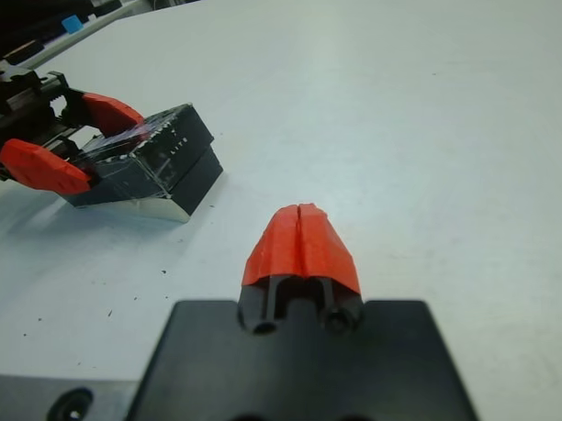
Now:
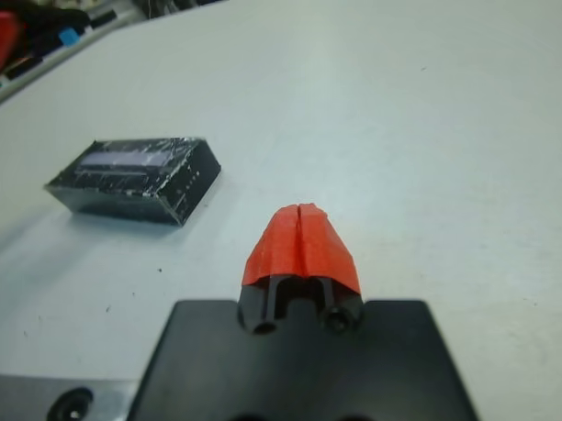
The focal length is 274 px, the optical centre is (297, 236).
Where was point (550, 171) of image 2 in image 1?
[555, 185]
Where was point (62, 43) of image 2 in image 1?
[66, 30]
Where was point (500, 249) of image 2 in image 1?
[503, 262]
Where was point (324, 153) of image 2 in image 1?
[330, 156]
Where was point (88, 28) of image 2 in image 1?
[92, 16]
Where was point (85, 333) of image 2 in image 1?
[87, 330]
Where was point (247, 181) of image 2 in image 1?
[252, 181]
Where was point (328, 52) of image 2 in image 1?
[335, 52]
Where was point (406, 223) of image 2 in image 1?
[410, 231]
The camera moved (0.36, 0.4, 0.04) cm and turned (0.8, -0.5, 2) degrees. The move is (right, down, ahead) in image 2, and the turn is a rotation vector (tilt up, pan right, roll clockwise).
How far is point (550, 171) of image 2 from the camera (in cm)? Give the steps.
Match in image 1: (555, 185)
Lens distortion: small
Corrected for the turn = (555, 185) rotated by (-0.8, 0.5, -2) degrees = (557, 179)
Disparity in y = 179 - 171 = 8 px, too small to triangulate
Depth ≈ 12.8 cm
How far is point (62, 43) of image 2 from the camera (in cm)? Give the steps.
Match in image 1: (66, 30)
Lens distortion: too large to triangulate
Depth ≈ 60.2 cm
